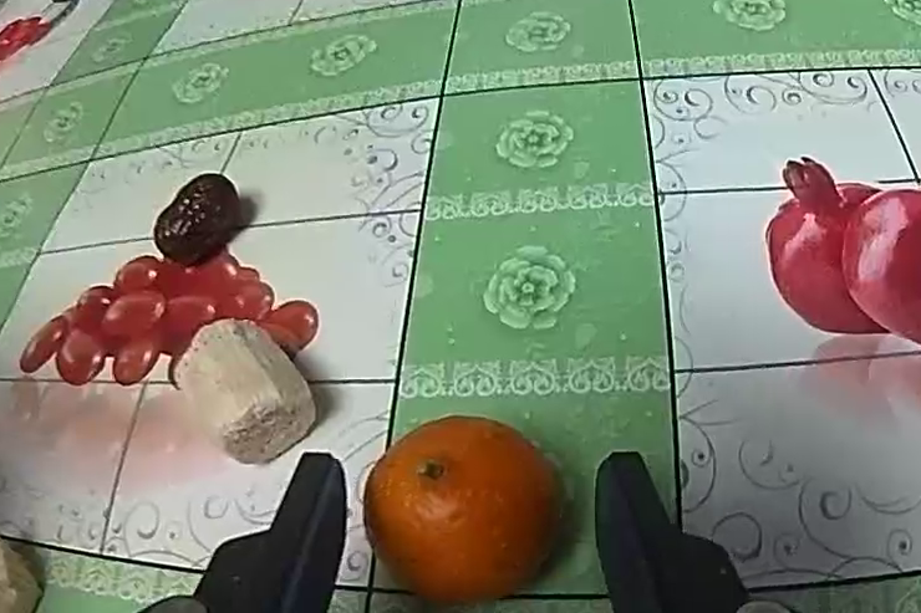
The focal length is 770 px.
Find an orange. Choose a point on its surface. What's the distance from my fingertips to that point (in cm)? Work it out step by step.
Where the fingertips would meet: at (472, 495), depth ≈ 12.9 cm
Orange: at (463, 499), depth ≈ 11.8 cm
Ahead = object depth - fingertip depth = 11.8 - 12.9 = -1.1 cm
Right of the fingertips ≈ -0.1 cm
Down from the fingertips ≈ -0.3 cm
Straight-line distance = √(ahead² + right² + down²) = √((-1.1)² + (-0.1)² + (-0.3)²) = 1.1 cm
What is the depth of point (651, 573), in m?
0.087
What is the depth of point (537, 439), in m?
0.148
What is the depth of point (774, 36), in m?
0.208
